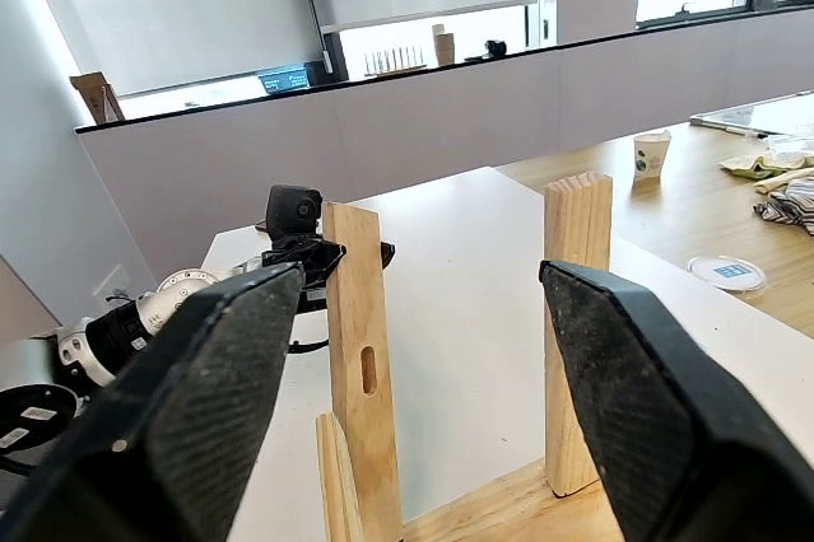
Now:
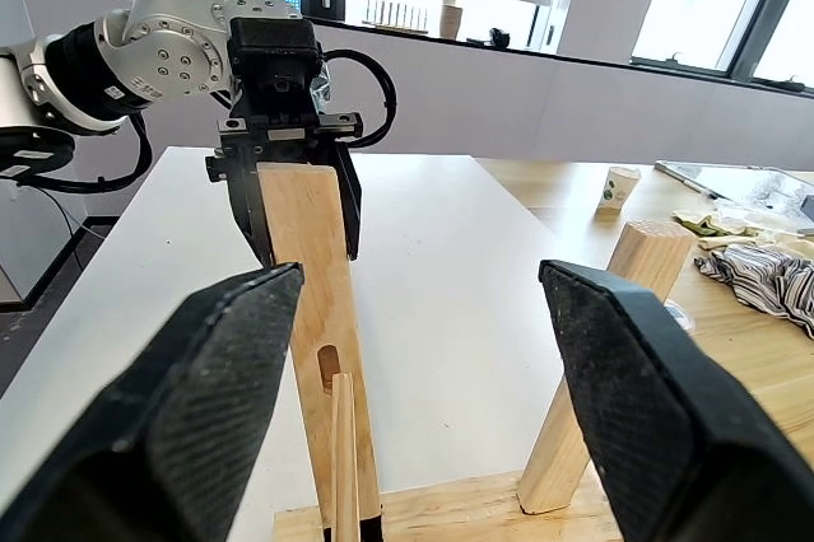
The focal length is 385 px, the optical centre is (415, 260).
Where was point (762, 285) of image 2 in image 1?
out of view
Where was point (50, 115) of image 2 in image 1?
moved
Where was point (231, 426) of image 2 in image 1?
on the gripper
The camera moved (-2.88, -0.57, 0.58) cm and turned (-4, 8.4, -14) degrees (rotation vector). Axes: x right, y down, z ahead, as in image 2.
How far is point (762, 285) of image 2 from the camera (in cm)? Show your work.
Match in image 1: out of view, so can't triangulate
Estimated depth ≈ 53.0 cm
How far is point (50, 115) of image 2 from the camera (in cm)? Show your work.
Match in image 1: it moved, so can't triangulate
Estimated depth ≈ 27.9 cm
